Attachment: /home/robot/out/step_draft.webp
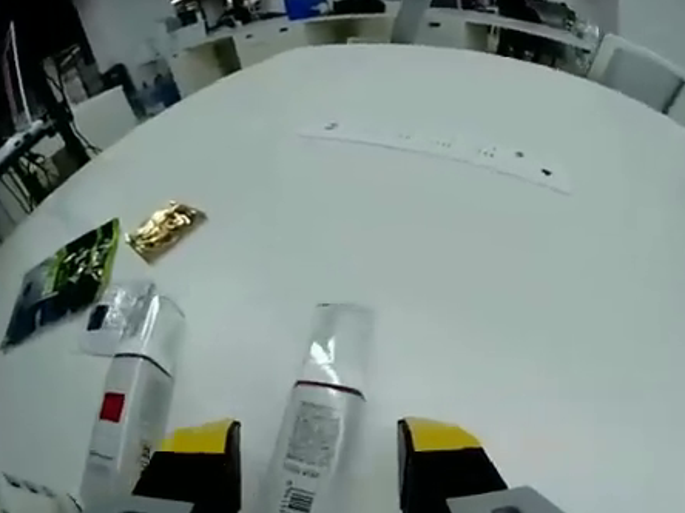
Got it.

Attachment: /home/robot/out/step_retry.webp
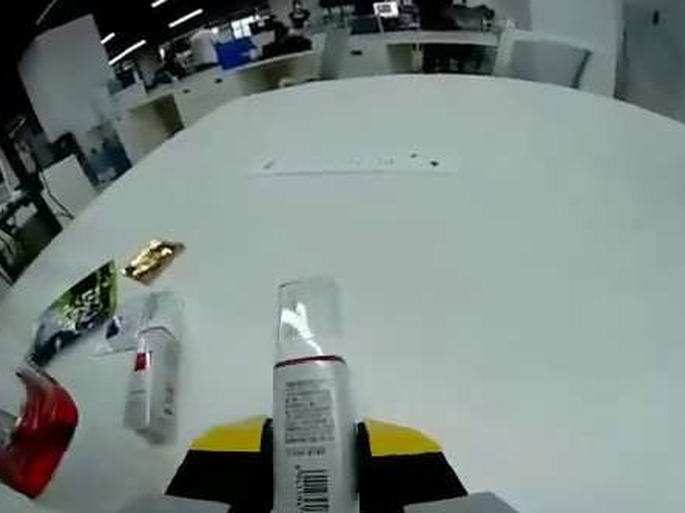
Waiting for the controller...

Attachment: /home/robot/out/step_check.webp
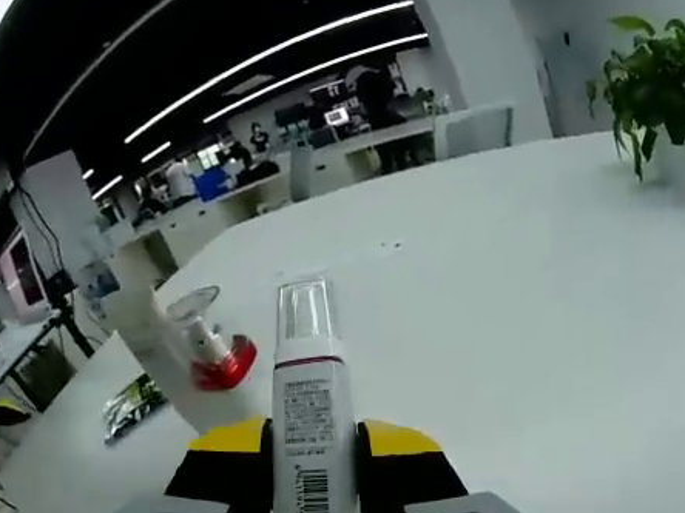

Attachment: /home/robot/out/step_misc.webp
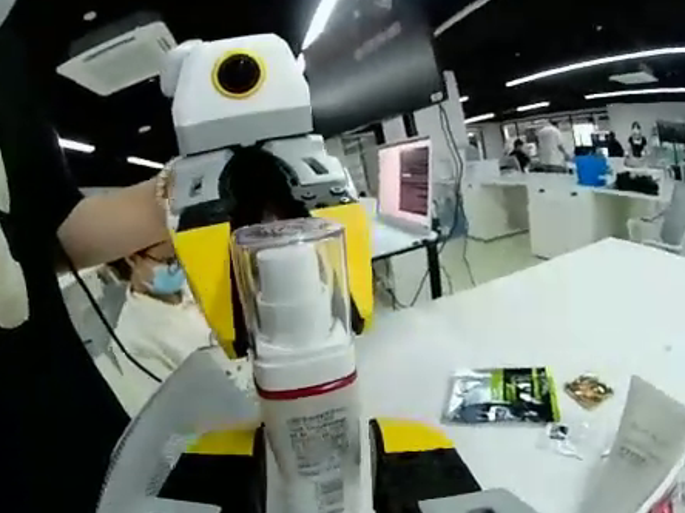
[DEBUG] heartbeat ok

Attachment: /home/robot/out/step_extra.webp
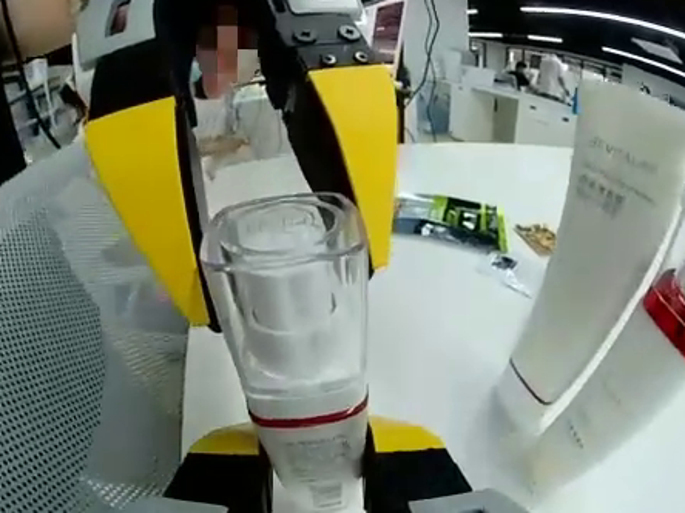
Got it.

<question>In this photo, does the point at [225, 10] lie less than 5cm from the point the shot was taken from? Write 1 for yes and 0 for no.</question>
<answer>0</answer>
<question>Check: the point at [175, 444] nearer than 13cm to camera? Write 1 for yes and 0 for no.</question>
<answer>0</answer>
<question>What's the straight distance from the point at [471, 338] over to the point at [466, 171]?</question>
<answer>39.7cm</answer>
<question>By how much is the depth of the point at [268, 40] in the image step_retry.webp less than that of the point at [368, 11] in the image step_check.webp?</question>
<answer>164.2cm</answer>
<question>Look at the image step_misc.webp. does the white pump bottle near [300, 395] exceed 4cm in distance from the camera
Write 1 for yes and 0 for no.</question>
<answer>1</answer>
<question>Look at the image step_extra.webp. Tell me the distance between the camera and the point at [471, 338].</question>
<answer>22.7cm</answer>
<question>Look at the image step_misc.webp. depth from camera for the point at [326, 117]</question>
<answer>99.9cm</answer>
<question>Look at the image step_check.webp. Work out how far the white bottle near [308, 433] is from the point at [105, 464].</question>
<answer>38.6cm</answer>
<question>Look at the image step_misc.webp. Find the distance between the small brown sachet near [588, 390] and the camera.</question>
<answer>32.8cm</answer>
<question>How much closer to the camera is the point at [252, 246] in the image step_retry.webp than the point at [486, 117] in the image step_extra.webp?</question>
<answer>294.5cm</answer>
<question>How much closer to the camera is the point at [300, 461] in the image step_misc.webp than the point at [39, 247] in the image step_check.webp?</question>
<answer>281.6cm</answer>
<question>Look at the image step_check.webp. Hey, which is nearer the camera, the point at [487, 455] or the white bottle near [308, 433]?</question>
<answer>the white bottle near [308, 433]</answer>
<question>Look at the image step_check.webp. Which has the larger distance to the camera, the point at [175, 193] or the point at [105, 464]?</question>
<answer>the point at [175, 193]</answer>
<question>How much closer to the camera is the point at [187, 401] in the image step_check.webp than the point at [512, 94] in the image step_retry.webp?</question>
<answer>39.0cm</answer>
